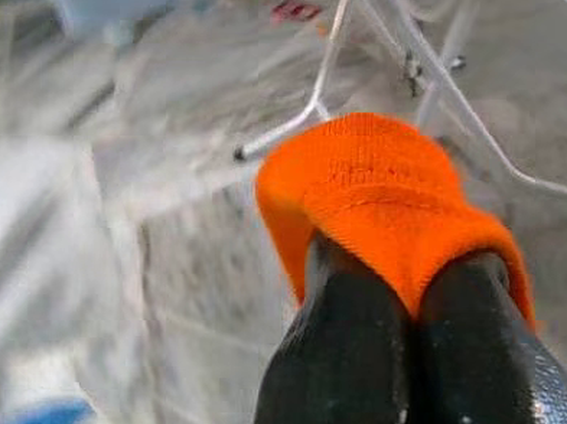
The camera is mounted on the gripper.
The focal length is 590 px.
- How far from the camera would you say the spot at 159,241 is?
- 3.8 feet
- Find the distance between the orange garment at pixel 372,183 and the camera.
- 0.3 feet
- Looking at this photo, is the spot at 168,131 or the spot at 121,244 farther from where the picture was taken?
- The spot at 168,131
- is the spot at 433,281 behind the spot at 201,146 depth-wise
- No
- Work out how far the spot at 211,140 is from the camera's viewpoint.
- 4.3 feet
